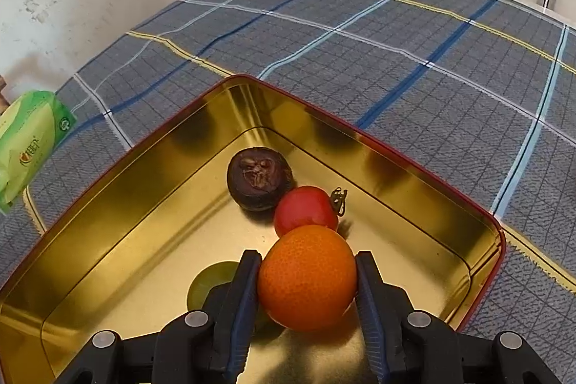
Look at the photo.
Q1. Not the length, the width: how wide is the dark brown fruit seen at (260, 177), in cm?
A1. 3.7 centimetres

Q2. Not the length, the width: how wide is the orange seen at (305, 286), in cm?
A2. 3.4 centimetres

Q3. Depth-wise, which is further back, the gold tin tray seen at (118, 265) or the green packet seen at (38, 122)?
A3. the green packet

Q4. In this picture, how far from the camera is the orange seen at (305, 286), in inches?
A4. 3.9 inches

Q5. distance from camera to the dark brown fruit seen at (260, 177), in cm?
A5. 16.8 centimetres

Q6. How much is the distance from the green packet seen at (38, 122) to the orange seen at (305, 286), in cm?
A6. 31.4 centimetres

